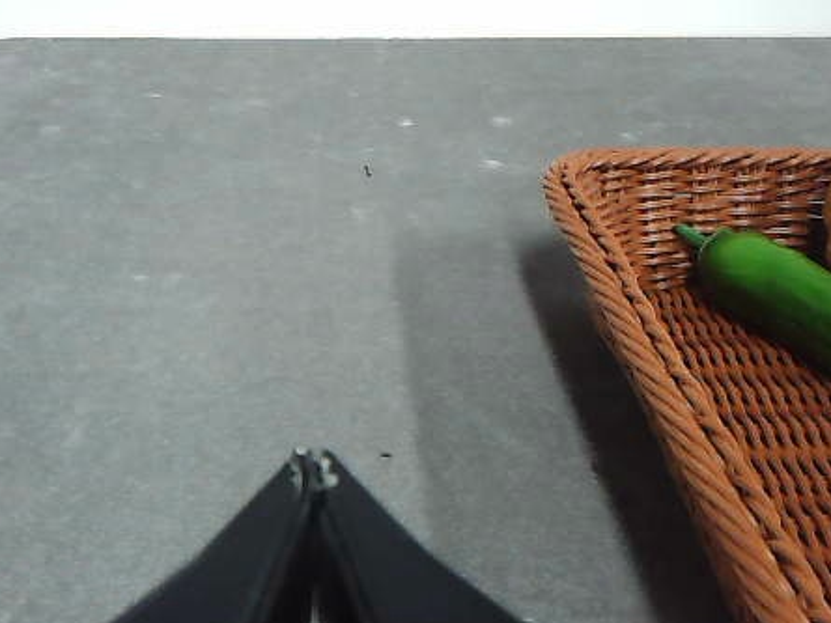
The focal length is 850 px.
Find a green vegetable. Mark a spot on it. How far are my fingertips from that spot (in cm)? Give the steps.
Where the fingertips would meet: at (319, 512), depth ~ 12.3 cm
Green vegetable: at (760, 280), depth ~ 33.0 cm
Forward = object depth - fingertip depth = 33.0 - 12.3 = 20.7 cm
Right of the fingertips ~ 17.2 cm
Down from the fingertips ~ -4.1 cm
Total distance = sqrt(forward**2 + right**2 + down**2) = sqrt(20.7**2 + 17.2**2 + (-4.1)**2) = 27.2 cm
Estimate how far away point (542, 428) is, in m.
0.313
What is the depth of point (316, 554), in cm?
11.3
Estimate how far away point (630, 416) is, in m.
0.318
